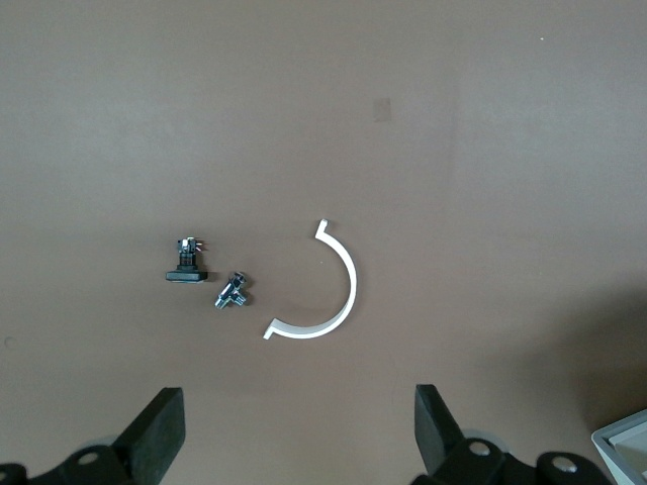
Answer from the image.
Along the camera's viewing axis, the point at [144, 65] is 527 mm out.
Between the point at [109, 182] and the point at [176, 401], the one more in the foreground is the point at [176, 401].
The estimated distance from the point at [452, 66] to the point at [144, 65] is 410 mm.
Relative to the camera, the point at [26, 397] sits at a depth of 640 mm.
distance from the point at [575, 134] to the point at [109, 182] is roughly 641 mm
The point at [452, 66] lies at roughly 499 mm from the camera.
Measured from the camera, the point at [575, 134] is 503 mm away.
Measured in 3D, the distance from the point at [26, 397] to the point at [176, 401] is 687 mm.
